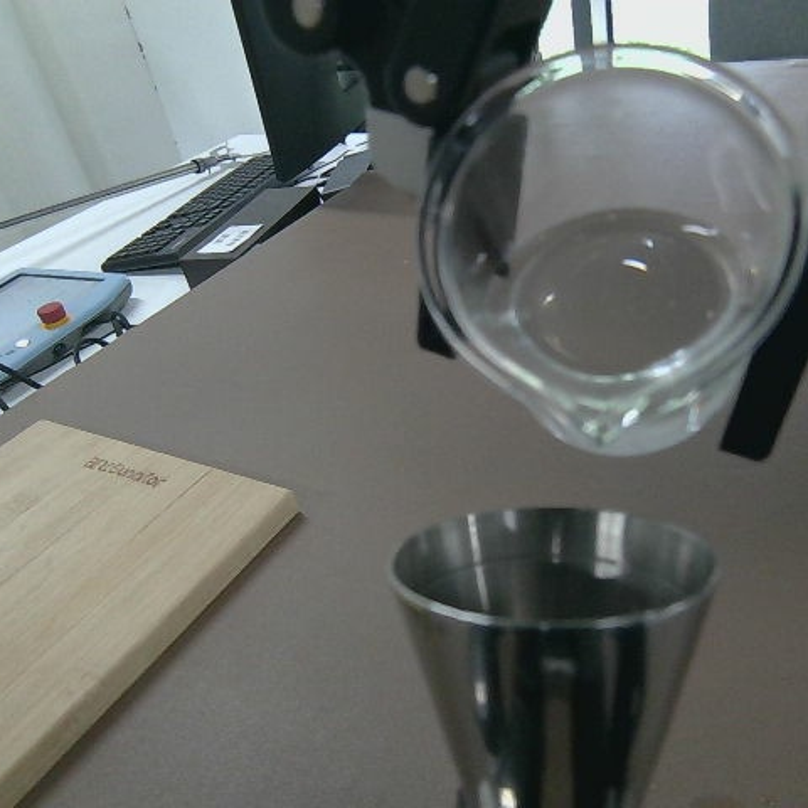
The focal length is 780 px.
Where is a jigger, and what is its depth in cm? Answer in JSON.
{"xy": [583, 588], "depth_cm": 13.3}
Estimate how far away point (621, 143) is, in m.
0.098
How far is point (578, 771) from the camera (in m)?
0.101
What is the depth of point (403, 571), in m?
0.113
